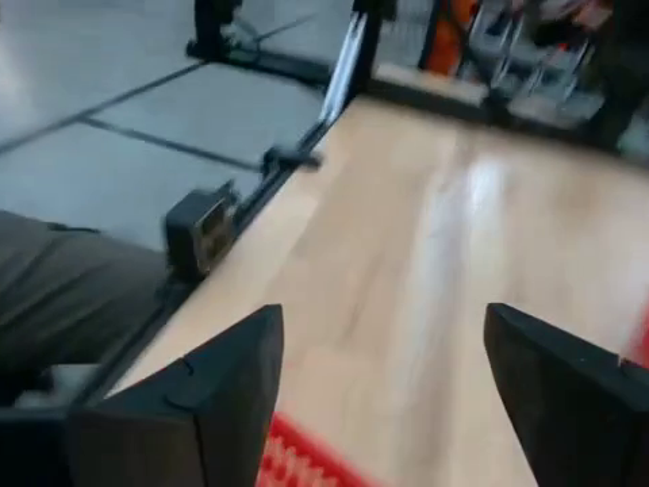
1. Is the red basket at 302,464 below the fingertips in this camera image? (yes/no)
Yes.
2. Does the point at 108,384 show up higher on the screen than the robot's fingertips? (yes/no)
No.
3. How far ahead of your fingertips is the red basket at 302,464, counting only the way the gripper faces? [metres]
0.043 metres forward.
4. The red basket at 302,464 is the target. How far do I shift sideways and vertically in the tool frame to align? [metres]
0.027 metres left, then 0.095 metres down.
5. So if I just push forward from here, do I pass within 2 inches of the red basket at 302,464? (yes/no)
No.
